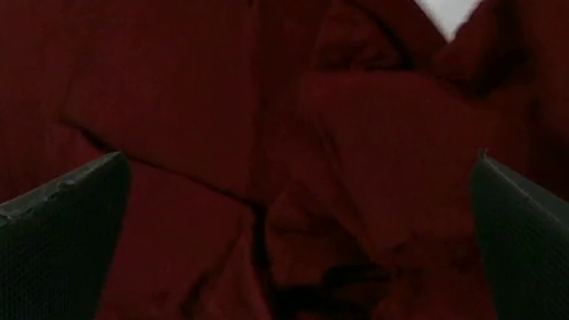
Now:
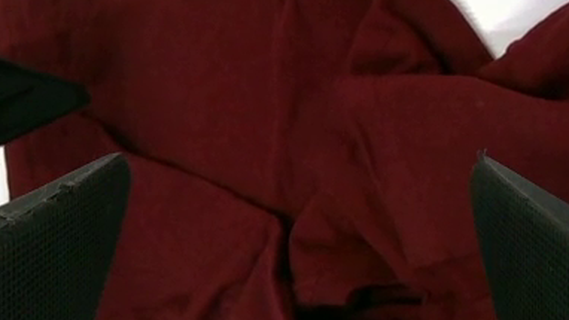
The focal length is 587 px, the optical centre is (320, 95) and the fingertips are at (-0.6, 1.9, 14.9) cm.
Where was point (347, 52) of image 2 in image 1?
[313, 44]
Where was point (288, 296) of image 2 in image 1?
[265, 280]
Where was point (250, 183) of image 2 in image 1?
[224, 176]
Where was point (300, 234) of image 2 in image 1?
[274, 221]
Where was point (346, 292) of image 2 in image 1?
[320, 272]
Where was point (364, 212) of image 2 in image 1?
[332, 198]
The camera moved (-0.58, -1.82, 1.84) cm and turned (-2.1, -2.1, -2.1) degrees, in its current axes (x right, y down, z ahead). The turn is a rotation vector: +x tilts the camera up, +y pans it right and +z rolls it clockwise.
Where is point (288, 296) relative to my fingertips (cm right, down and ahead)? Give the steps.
Same point in image 1: (265, 280)
Lens distortion: small
Without the rotation = (265, 280) rotated by (2.1, 2.1, 2.1) degrees = (281, 254)
Shift in y = 254 − 296 = -42 px
Pixels from centre = 254 − 95 = 159 px
Depth = (focal length × move down − pixels from centre × move ahead) ÷ shift = (587 × (-1.82) − 159 × 1.84) ÷ (-42) = (-1068.34 − 292.56) ÷ (-42) = -1360.9 ÷ (-42) = 32.4 cm
Right of the camera = (x − centre x) × depth ÷ focal length = (288 − 320) × 32.4 ÷ 587 = -1.8 cm
Down from the camera = (y − centre y) × depth ÷ focal length = (296 − 95) × 32.4 ÷ 587 = 11.1 cm
From the fingertips = (right, down, depth) − fingertips = (-1.8, 11.1, 32.4) − (-0.6, 1.9, 14.9) = (-1.2, 9.2, 17.5) cm
Would closing now pinch that exact spot? no
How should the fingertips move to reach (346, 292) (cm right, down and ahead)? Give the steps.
Same point in image 1: (320, 272)
Lens distortion: small
Without the rotation = (320, 272) rotated by (2.1, 2.1, 2.1) degrees = (335, 249)
Shift in y = 249 − 292 = -43 px
Pixels from centre = 249 − 95 = 154 px
Depth = (focal length × move down − pixels from centre × move ahead) ÷ shift = (587 × (-1.82) − 154 × 1.84) ÷ (-43) = (-1068.34 − 283.36) ÷ (-43) = -1351.7 ÷ (-43) = 31.4 cm
Right of the camera = (x − centre x) × depth ÷ focal length = (346 − 320) × 31.4 ÷ 587 = 1.4 cm
Down from the camera = (y − centre y) × depth ÷ focal length = (292 − 95) × 31.4 ÷ 587 = 10.5 cm
From the fingertips = (right, down, depth) − fingertips = (1.4, 10.5, 31.4) − (-0.6, 1.9, 14.9) = (2.0, 8.6, 16.5) cm
Would closing now pinch that exact spot? no
